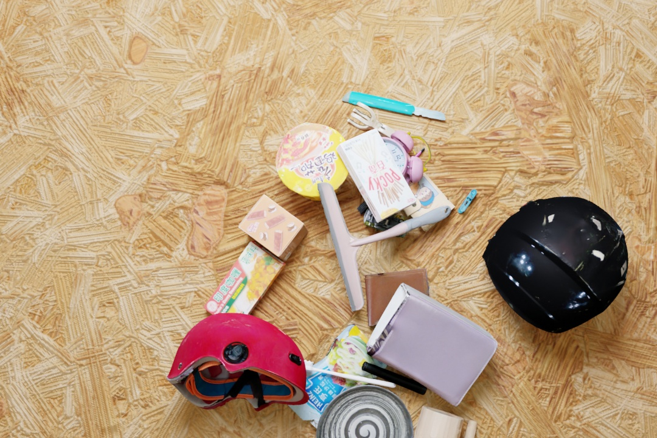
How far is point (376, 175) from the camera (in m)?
1.000
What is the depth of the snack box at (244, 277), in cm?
105.0
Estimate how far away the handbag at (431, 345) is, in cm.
101.6
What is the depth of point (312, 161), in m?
1.011
